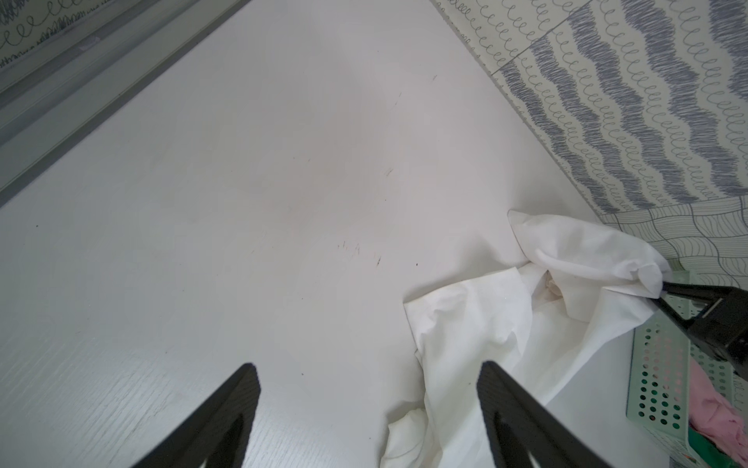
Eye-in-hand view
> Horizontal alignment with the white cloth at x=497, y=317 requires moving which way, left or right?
Right.
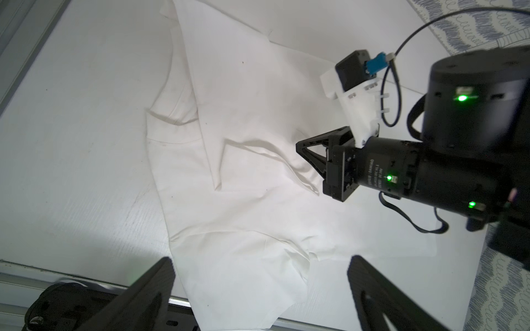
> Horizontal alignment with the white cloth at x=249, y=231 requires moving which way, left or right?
Left.
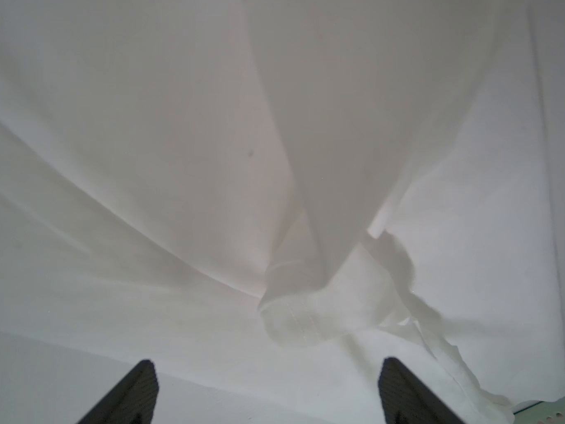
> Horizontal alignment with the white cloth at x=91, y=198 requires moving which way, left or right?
Left.
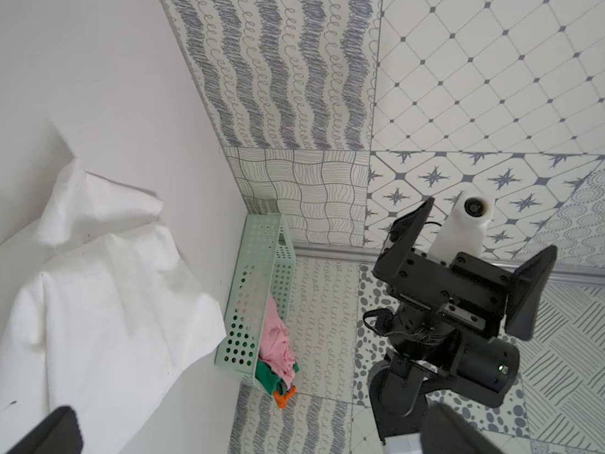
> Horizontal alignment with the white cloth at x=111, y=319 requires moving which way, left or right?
Left.
